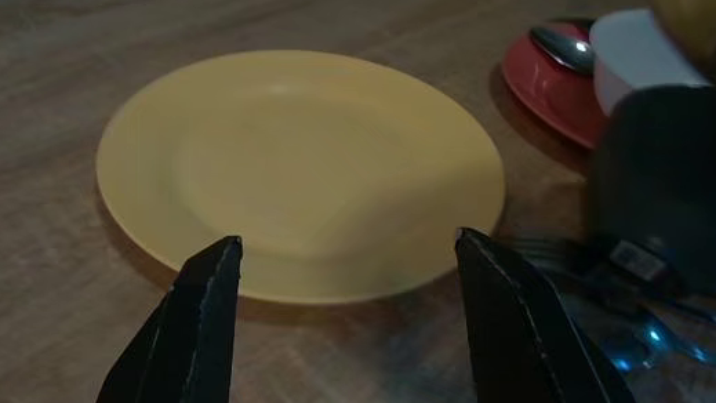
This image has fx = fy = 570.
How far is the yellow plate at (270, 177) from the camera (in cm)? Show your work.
True span ≈ 20.5 cm
Opposite edges: (98, 177), (502, 177)
Span in the image = 502 - 98 = 404 px
Depth = focal length · true span / span in the image = 570 · 20.5 / 404 = 28.9 cm
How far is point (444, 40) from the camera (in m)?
0.453
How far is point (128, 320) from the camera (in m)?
0.232
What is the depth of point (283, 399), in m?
0.210
